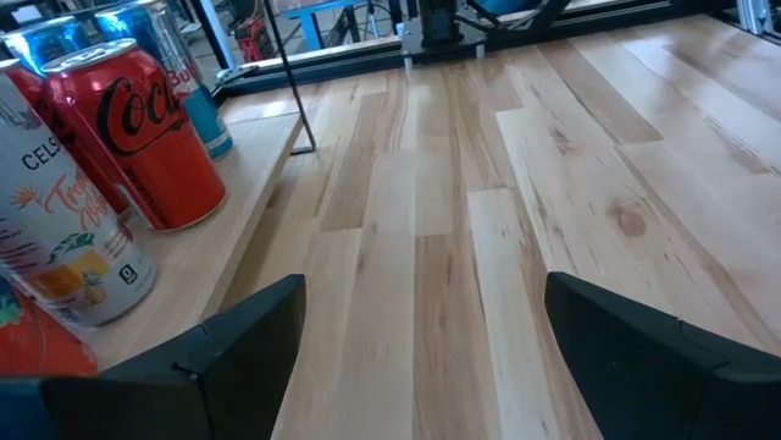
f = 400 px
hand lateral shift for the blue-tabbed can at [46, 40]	Left 27.3 cm.
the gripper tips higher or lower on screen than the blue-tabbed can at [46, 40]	Lower.
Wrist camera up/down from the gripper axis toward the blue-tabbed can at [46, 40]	Up.
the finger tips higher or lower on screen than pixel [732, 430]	Higher.
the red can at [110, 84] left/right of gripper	Left.
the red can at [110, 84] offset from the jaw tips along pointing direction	14.5 cm.
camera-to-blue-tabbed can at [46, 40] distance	29.6 cm.
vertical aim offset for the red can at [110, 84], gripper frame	Up 5.3 cm.
